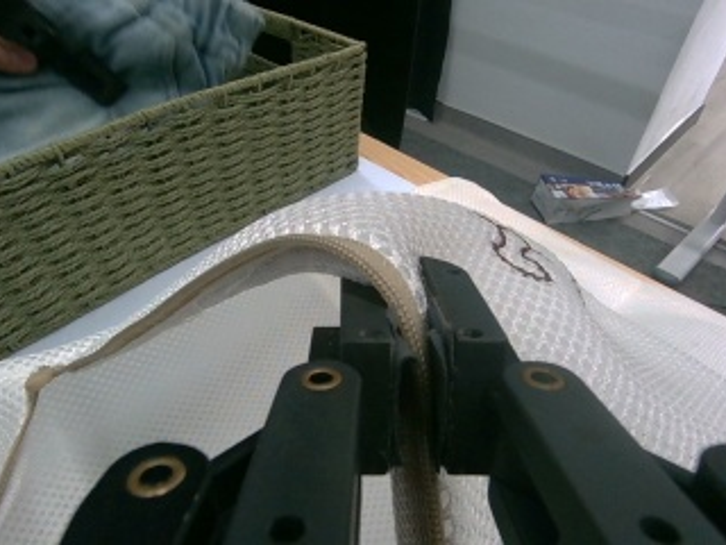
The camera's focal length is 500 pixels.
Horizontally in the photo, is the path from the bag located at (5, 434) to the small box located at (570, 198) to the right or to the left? Right.
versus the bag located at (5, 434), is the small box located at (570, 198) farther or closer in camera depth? Farther.
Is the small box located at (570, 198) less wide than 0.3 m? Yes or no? Yes.
